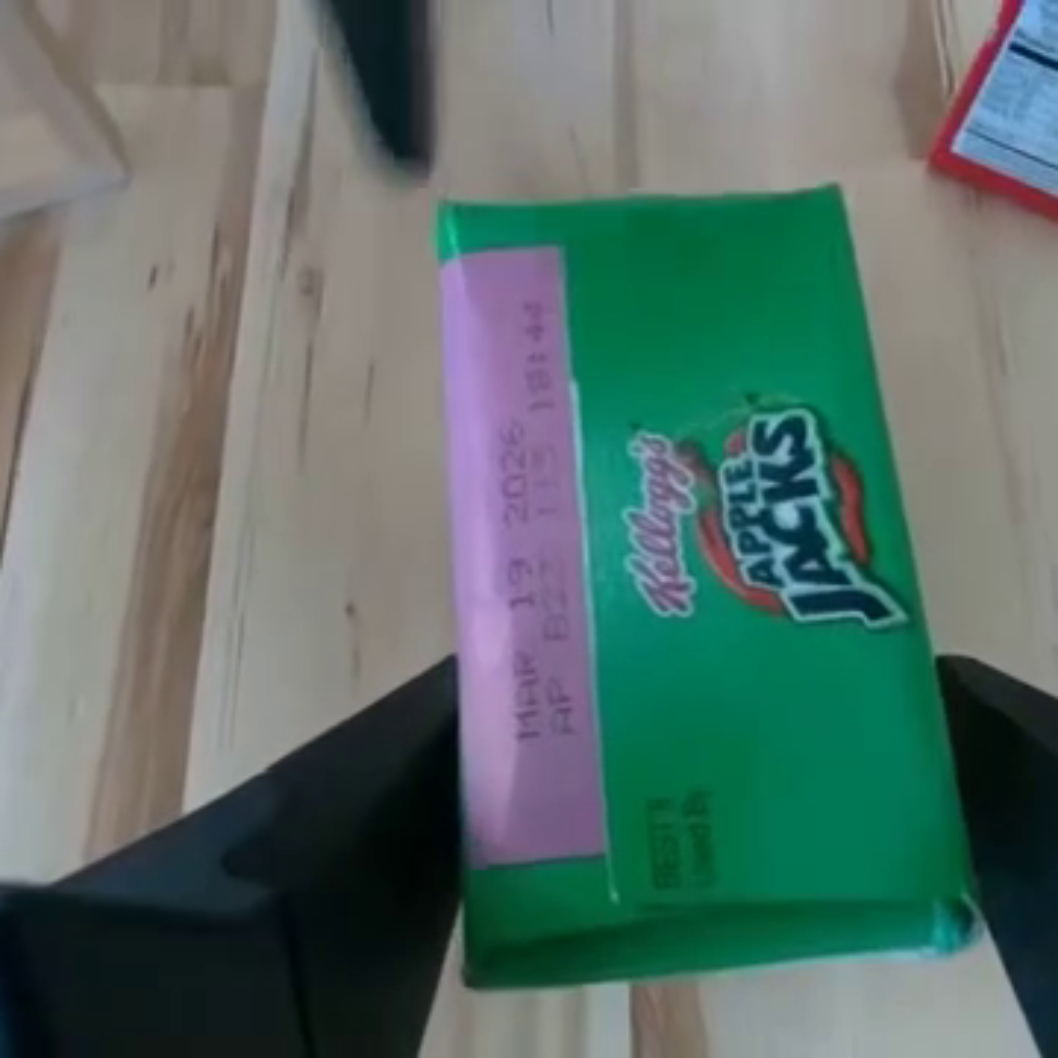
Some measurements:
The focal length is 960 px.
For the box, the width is 4.0 centimetres.
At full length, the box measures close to 6.9 centimetres.
